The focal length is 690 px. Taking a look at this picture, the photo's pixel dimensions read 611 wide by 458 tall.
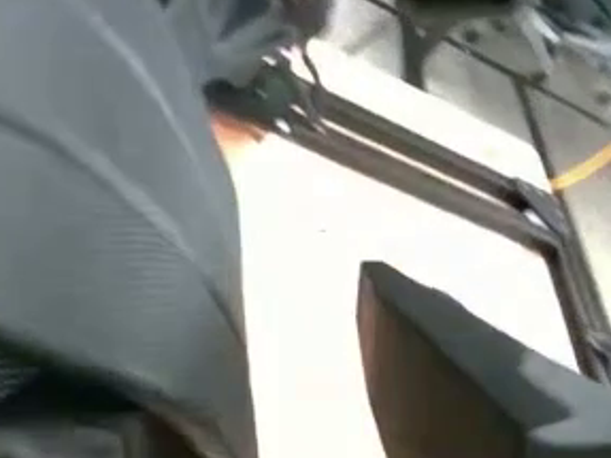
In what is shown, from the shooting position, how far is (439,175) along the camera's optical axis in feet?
2.272

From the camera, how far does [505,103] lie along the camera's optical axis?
314.0 cm

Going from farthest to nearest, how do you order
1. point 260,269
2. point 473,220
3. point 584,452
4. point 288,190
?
point 473,220 > point 288,190 > point 260,269 > point 584,452

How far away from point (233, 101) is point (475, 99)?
8.547 ft

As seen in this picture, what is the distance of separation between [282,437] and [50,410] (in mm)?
381

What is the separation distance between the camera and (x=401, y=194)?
0.649 metres

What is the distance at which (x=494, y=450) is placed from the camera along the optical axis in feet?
0.227

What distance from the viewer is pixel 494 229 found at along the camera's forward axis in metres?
0.694

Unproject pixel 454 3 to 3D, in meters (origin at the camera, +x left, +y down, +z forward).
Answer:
(-0.043, -0.066, 0.204)

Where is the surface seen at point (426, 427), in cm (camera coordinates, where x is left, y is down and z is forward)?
(-1.4, 2.3, 8.4)

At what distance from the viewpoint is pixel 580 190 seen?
2.963 m

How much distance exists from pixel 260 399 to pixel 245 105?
25.4cm

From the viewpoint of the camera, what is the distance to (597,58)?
380.5 centimetres

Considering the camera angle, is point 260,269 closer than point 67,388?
No

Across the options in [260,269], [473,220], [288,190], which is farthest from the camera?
[473,220]

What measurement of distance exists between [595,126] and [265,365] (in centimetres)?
342.9

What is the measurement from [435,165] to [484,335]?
2.053ft

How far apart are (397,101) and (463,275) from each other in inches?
8.49

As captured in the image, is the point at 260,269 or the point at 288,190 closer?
the point at 260,269

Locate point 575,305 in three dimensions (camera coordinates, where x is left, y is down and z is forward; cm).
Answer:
(-24.2, 6.8, 66.6)

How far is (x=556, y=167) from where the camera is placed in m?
2.999

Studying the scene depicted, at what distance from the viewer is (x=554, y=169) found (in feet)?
9.751

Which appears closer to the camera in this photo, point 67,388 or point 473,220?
point 67,388
